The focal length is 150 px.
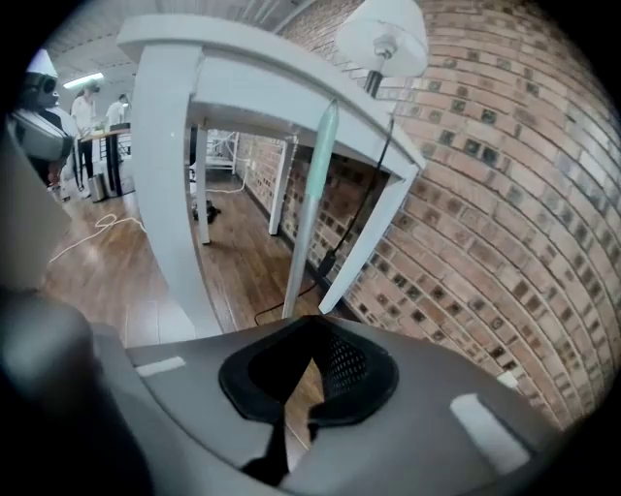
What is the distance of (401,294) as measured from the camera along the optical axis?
486mm

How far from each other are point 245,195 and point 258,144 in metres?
0.632

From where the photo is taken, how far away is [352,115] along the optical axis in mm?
153

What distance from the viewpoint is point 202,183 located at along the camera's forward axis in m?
0.658

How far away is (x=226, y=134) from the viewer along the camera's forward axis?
2.027 m

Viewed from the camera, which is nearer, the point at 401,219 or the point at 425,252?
the point at 425,252

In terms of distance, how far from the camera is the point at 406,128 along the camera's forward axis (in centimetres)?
36.8

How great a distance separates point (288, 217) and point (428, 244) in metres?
0.861

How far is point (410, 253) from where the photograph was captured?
1.465 ft

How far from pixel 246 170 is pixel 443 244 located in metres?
2.108

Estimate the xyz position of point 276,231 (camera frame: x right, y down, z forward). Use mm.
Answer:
(-284, -113, 1167)

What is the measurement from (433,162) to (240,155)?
2.522m

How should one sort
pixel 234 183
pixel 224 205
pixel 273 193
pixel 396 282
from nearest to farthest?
pixel 396 282, pixel 273 193, pixel 224 205, pixel 234 183

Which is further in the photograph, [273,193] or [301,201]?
[273,193]

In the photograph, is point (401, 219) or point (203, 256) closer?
point (401, 219)

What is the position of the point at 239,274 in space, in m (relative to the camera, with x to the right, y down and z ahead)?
(-0.406, 0.169, 0.770)

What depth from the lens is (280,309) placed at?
2.225 feet

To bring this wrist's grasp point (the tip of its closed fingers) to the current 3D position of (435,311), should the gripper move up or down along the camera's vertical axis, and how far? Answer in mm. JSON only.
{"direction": "down", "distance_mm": 177}

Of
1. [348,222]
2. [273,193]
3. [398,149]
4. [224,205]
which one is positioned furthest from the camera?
[224,205]

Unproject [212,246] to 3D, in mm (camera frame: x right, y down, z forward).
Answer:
(-661, 11, 869)

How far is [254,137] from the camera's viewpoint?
56.38 inches

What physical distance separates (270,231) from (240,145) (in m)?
1.874

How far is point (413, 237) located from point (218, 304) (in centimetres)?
85.1

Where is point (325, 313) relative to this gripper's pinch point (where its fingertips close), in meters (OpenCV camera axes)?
(0.082, 0.303, 0.608)

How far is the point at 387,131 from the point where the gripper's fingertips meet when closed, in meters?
0.287

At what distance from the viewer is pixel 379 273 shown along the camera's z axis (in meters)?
0.550

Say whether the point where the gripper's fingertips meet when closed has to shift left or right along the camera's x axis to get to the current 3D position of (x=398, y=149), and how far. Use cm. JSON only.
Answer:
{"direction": "right", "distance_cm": 19.1}
